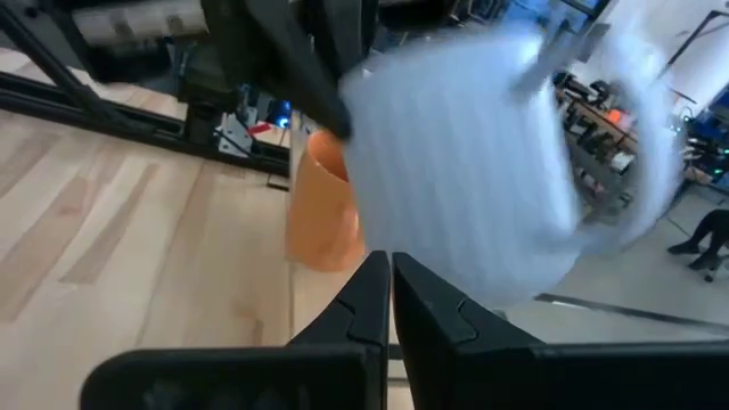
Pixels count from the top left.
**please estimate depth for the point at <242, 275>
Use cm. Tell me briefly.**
Looking through the camera, the point at <242, 275> is about 46.3 cm away.

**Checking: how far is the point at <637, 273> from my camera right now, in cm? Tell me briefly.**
From where the picture was taken, the point at <637, 273> is about 298.0 cm away.

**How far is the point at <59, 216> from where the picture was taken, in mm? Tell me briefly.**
The estimated depth of the point at <59, 216> from the camera is 427 mm.

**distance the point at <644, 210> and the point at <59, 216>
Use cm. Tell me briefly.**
The point at <644, 210> and the point at <59, 216> sit about 54.1 cm from each other.

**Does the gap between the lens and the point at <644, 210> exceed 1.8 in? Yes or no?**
Yes.

